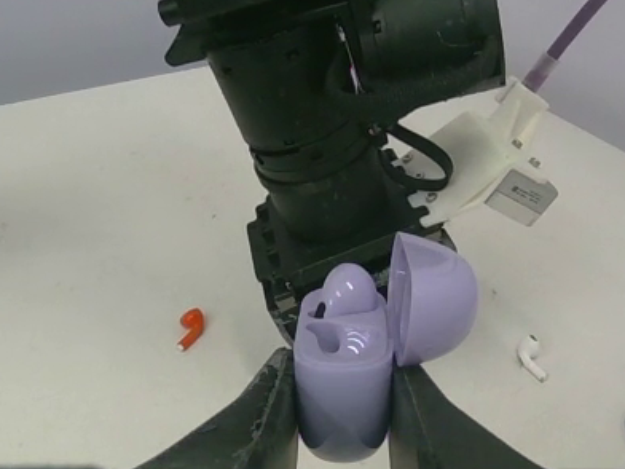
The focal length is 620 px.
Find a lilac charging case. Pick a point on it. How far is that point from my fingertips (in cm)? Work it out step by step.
Where the fingertips would meet: at (345, 363), depth ≈ 14.9 cm
Lilac charging case: at (351, 342), depth ≈ 12.6 cm
Ahead = object depth - fingertip depth = 12.6 - 14.9 = -2.3 cm
Right of the fingertips ≈ 0.1 cm
Down from the fingertips ≈ -0.7 cm
Total distance = sqrt(ahead^2 + right^2 + down^2) = sqrt((-2.3)^2 + 0.1^2 + (-0.7)^2) = 2.4 cm
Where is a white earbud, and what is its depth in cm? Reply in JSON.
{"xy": [528, 350], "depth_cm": 41.7}
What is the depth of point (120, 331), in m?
0.41
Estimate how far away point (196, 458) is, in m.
0.08
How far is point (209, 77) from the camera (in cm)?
72.3
